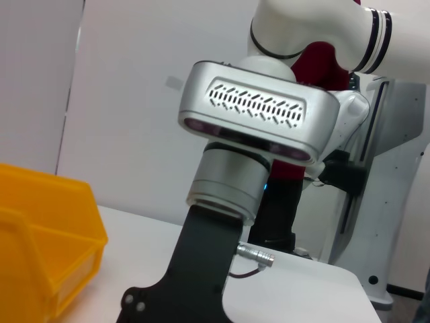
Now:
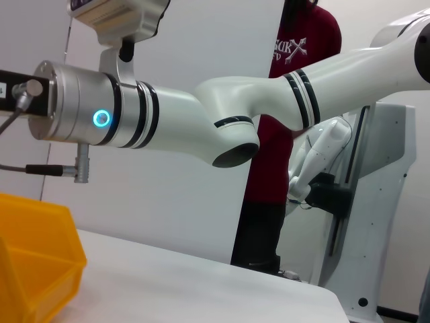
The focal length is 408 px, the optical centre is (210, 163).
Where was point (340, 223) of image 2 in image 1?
[353, 201]
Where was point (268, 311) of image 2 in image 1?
[290, 292]
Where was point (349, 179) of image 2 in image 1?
[364, 157]
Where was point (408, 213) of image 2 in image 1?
[421, 192]
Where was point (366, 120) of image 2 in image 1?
[385, 96]
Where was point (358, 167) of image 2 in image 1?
[374, 145]
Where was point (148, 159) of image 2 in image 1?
[165, 134]
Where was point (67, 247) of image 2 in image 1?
[88, 224]
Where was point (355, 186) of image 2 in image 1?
[370, 164]
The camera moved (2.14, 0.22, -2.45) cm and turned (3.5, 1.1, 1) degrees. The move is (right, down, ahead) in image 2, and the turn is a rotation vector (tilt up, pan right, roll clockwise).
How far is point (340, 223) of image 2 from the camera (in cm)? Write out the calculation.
In image 1: (353, 201)
Lens distortion: small
Without the rotation = (353, 201) rotated by (-3.5, -1.1, -1) degrees = (346, 224)
Shift in x = 346 − 340 = 6 px, too small to triangulate
Depth ≈ 197.6 cm
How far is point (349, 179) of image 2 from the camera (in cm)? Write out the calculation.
In image 1: (364, 157)
Lens distortion: small
Without the rotation = (364, 157) rotated by (-3.5, -1.1, -1) degrees = (355, 179)
Shift in x = 355 − 349 = 6 px, too small to triangulate
Depth ≈ 194.6 cm
